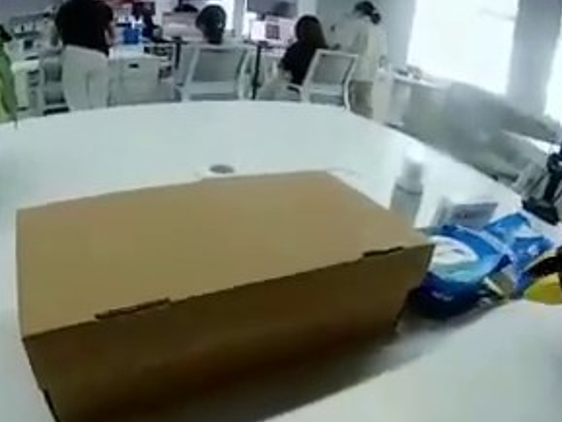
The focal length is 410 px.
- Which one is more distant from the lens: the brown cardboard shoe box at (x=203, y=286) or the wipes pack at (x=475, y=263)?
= wipes pack
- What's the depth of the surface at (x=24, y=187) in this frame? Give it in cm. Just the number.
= 53.2
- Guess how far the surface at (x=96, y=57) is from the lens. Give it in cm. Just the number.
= 248.3
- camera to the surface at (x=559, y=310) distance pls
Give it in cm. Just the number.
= 44.1
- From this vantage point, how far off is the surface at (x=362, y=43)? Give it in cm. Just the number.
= 341.1
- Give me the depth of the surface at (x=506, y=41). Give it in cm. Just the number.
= 388.4
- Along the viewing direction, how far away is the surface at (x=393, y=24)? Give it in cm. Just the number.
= 498.2
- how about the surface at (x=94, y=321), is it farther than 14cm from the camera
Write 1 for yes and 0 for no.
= 1
